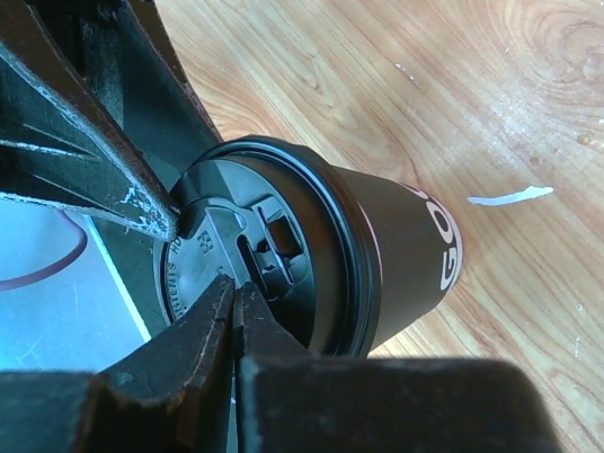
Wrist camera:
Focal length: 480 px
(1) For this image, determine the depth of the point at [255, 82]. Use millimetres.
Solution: Roughly 302 mm from the viewpoint.
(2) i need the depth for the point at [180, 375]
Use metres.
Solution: 0.074 m from the camera.
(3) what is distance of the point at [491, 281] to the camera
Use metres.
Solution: 0.222 m from the camera.
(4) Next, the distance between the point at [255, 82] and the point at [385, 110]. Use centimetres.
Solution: Best guess: 9.4 cm.
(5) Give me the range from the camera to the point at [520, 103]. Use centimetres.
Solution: About 21.2 cm.
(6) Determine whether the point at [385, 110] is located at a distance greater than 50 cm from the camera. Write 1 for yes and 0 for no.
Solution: 0
